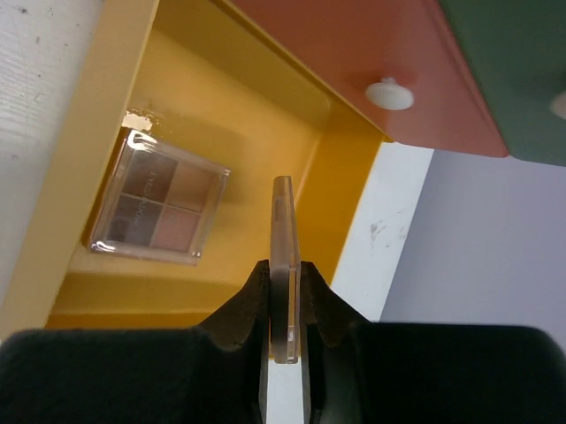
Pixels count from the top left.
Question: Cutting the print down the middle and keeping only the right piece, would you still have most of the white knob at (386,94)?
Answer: Yes.

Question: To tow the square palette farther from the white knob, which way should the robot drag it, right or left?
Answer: Left.

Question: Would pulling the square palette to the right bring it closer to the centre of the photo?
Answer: Yes.

